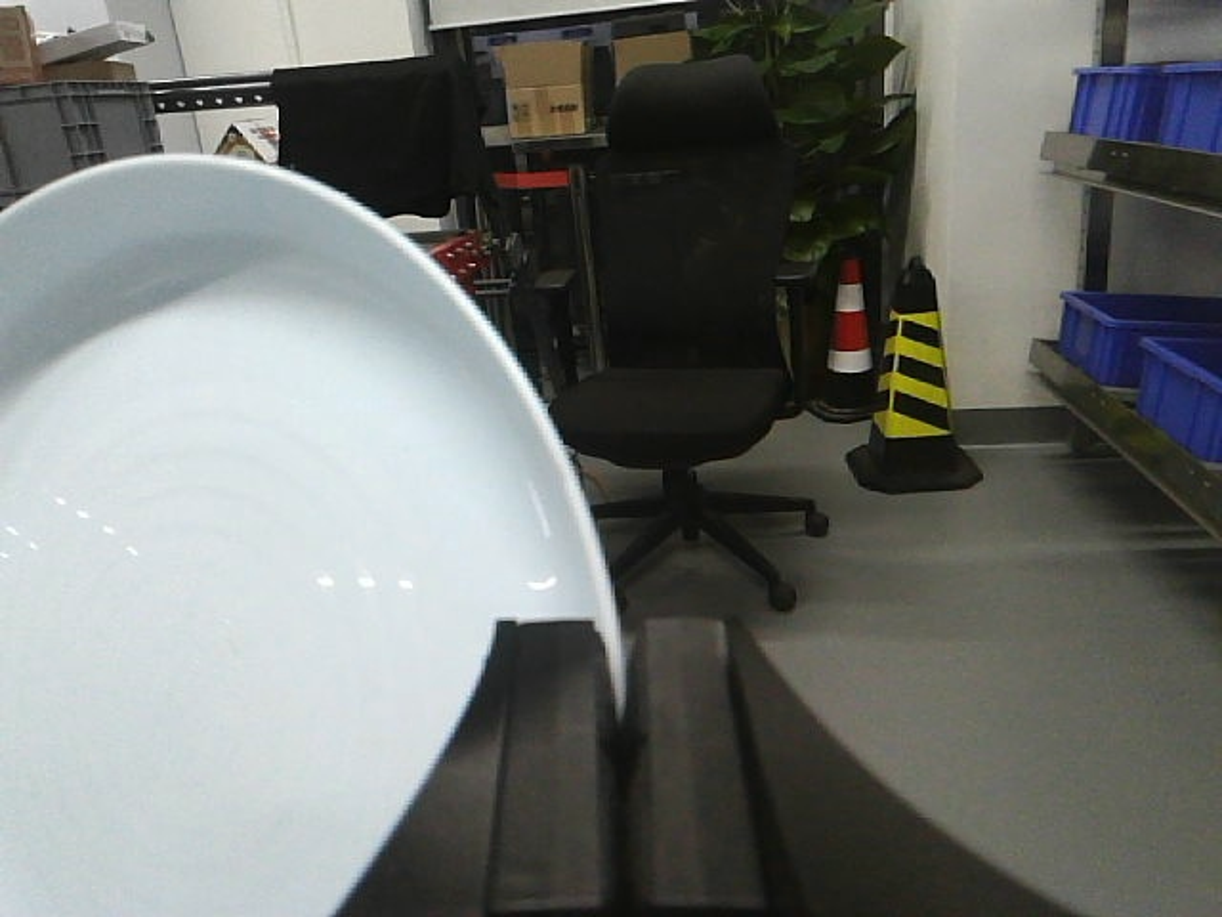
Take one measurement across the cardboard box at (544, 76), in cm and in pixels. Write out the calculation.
Real size ≈ 28.9 cm
Endpoints: (543, 43), (548, 135)
Size in the image = √((548 - 543)² + (135 - 43)²) = 92 px
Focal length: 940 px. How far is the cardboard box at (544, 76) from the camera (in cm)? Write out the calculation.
Distance from the camera = focal length × real size / size in the image = 940 × 28.9 / 92 = 295.3 cm
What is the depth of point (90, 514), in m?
0.175
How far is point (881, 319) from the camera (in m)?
3.212
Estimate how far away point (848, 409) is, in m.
3.022
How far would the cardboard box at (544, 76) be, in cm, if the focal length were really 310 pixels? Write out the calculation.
Distance from the camera = focal length × real size / size in the image = 310 × 28.9 / 92 = 97.4 cm
